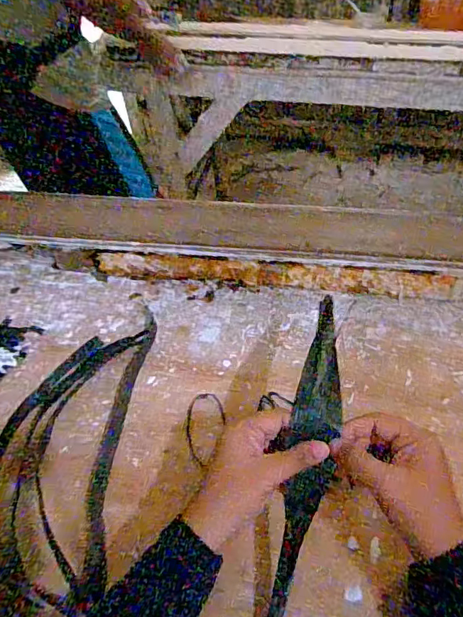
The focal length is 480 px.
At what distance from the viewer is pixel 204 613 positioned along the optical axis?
376 mm

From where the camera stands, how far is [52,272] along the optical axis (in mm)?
701

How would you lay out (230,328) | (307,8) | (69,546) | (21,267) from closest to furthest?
(69,546), (230,328), (21,267), (307,8)

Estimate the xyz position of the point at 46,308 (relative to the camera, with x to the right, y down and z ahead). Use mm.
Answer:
(-242, -1, 660)

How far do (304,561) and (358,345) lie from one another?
0.25 meters

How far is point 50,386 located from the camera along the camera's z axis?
0.55 meters

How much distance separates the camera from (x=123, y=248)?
25.89 inches

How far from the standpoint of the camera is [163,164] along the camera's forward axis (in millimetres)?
1543

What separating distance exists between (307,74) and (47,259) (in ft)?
3.34

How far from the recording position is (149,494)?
0.45 meters

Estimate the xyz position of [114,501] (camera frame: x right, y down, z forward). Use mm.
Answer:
(-104, 174, 453)

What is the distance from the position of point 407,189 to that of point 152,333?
545mm

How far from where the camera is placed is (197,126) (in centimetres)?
149.5

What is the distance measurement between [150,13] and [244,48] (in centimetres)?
26.8

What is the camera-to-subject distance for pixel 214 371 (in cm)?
55.4

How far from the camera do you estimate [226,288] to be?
2.147 feet

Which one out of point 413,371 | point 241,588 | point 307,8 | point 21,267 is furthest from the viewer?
point 307,8

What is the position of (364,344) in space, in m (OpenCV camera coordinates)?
(0.160, 0.042, 0.559)

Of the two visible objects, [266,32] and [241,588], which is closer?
[241,588]

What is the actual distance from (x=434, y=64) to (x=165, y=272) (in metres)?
1.06

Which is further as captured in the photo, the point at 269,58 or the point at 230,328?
the point at 269,58

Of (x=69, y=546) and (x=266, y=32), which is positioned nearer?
(x=69, y=546)

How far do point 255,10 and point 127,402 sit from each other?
2287 mm
